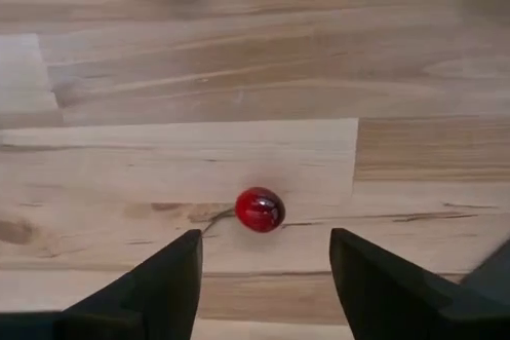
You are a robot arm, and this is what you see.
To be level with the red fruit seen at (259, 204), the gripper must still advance 4.9 cm.
